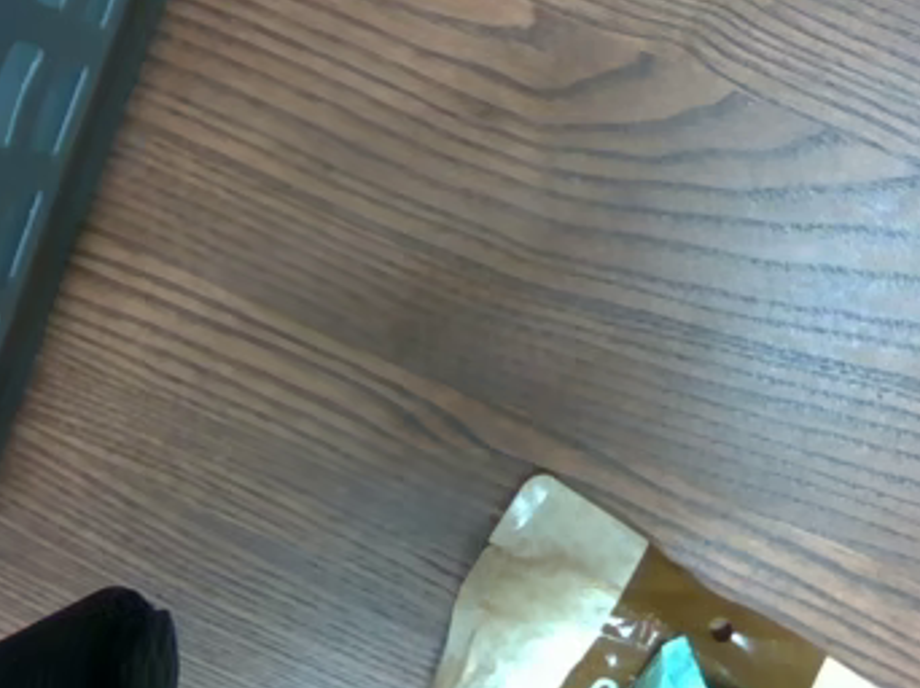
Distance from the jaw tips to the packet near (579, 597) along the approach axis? 13.1 centimetres.
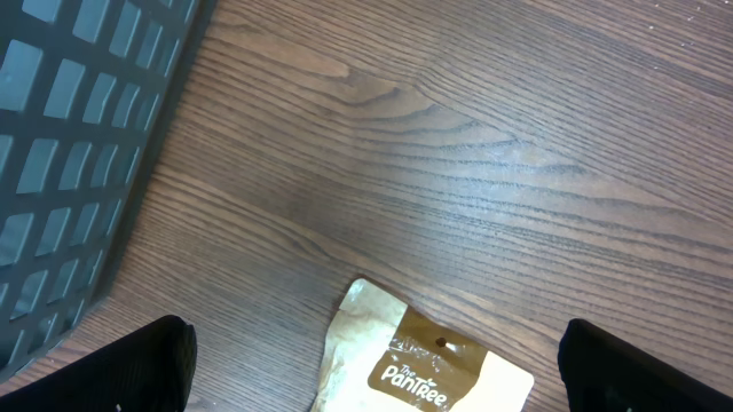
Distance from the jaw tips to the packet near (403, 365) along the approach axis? 11.6 centimetres.
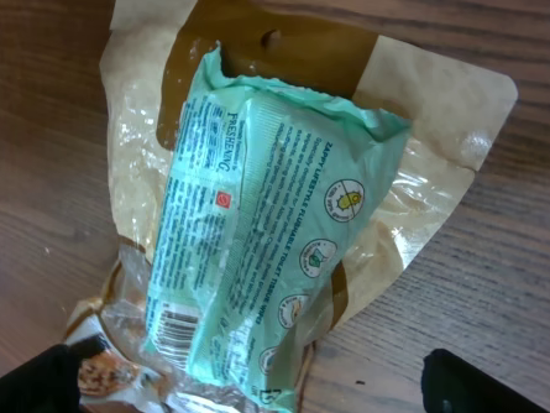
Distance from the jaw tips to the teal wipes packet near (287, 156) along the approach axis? 4.5 centimetres.
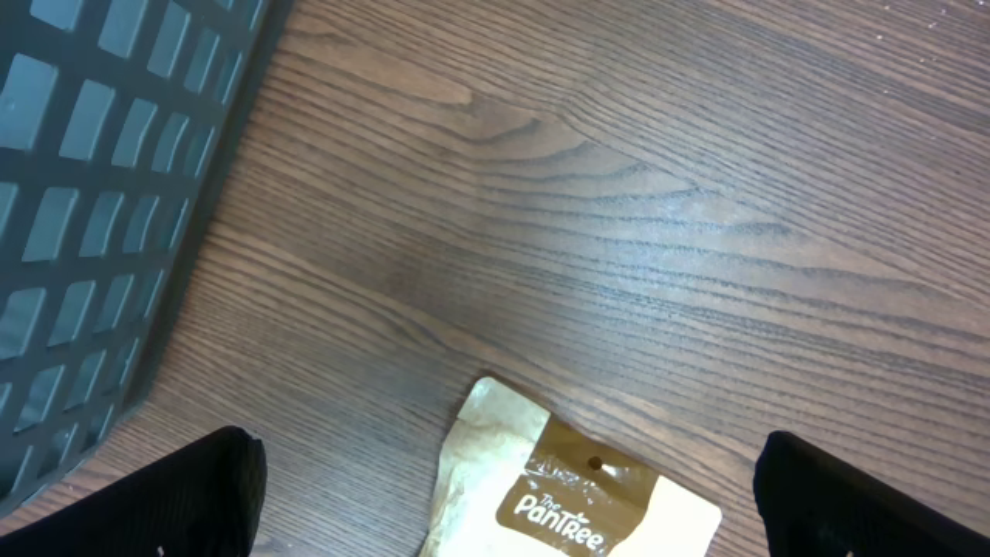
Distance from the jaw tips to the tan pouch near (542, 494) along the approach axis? 12.1 centimetres.
